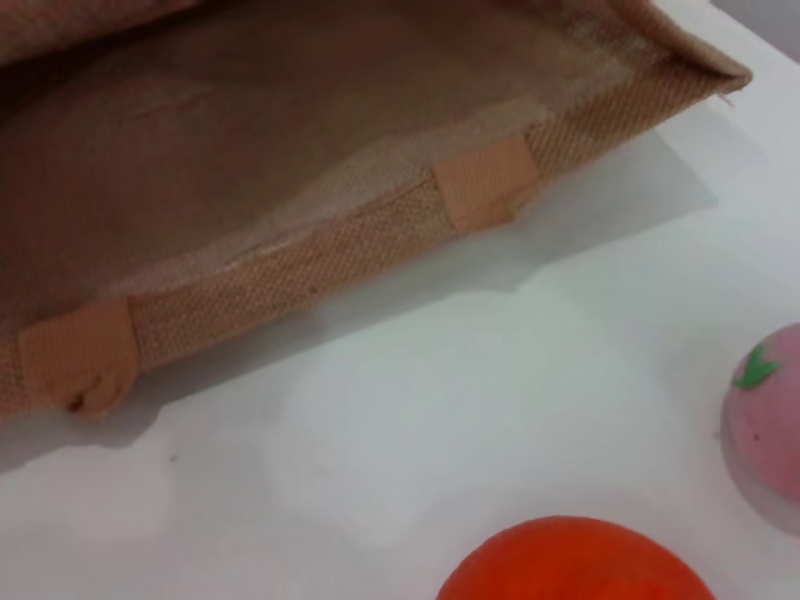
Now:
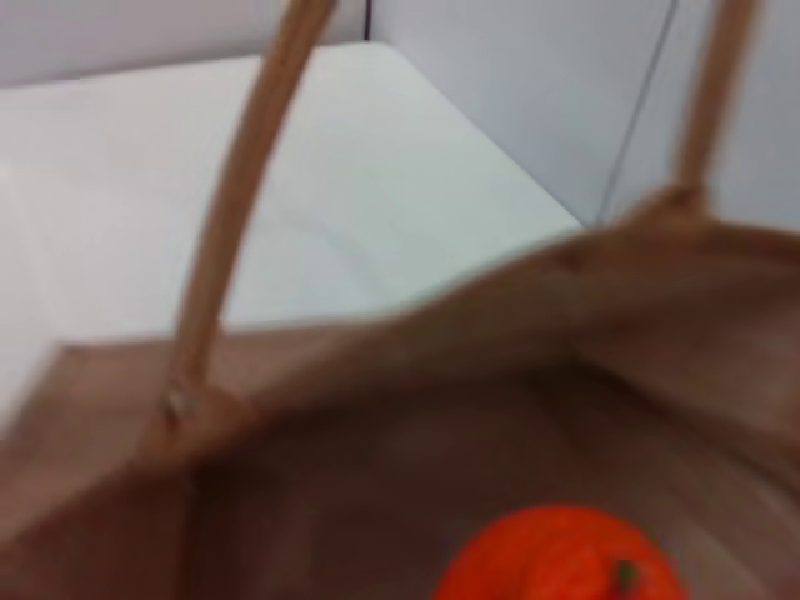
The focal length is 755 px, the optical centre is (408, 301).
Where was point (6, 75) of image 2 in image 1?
out of view
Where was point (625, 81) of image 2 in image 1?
out of view
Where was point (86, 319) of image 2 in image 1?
out of view
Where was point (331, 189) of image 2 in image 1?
out of view
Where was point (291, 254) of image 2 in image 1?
out of view
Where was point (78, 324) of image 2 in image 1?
out of view
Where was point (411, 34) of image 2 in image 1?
out of view
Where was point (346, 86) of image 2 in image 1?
out of view
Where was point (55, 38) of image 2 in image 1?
out of view
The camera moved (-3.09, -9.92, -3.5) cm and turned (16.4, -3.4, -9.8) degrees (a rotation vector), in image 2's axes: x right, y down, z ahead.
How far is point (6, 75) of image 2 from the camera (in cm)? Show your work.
In image 1: out of view, so can't triangulate
Estimated depth ≈ 66.5 cm
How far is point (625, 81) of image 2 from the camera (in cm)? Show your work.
In image 1: out of view, so can't triangulate
Estimated depth ≈ 50.7 cm
